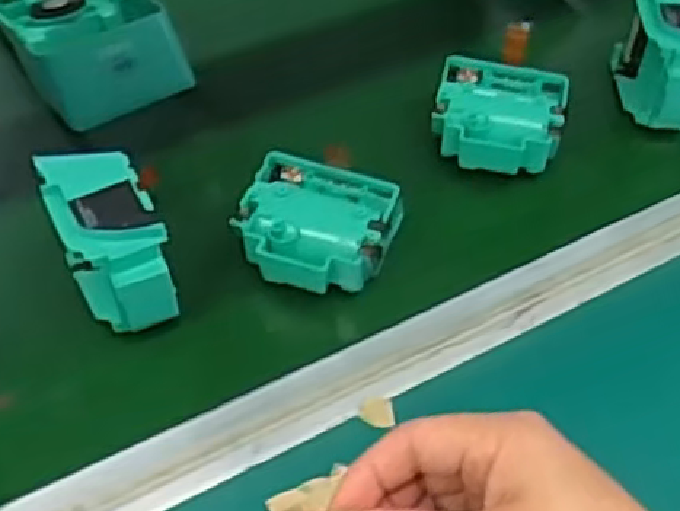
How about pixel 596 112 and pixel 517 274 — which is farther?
pixel 596 112

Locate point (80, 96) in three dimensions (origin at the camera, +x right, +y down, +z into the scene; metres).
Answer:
(-0.146, -0.090, 0.550)

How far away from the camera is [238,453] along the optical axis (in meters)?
0.444

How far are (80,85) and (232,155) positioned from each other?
0.302 ft

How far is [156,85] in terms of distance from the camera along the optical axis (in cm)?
55.8

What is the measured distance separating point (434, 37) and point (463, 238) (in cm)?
16.7

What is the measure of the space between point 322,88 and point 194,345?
0.197 metres

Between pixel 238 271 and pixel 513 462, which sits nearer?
pixel 513 462

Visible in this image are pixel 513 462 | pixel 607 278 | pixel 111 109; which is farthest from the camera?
pixel 111 109

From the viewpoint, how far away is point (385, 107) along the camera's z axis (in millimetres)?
577

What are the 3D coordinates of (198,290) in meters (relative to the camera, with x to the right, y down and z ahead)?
(-0.073, 0.018, 0.498)

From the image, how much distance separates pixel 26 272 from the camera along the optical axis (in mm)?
509

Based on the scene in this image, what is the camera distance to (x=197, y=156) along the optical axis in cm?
55.8

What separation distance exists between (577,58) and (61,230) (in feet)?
1.175

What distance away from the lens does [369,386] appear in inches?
18.22

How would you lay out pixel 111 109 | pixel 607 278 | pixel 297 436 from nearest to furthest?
pixel 297 436 < pixel 607 278 < pixel 111 109

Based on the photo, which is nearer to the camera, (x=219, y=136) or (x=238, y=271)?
(x=238, y=271)

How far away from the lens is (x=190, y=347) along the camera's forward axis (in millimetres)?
481

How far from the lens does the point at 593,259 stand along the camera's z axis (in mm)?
513

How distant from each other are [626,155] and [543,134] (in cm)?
8.1

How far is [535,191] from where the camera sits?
21.67 inches

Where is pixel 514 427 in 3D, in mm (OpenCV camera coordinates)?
(62, 61, 332)

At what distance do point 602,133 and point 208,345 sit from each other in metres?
0.274
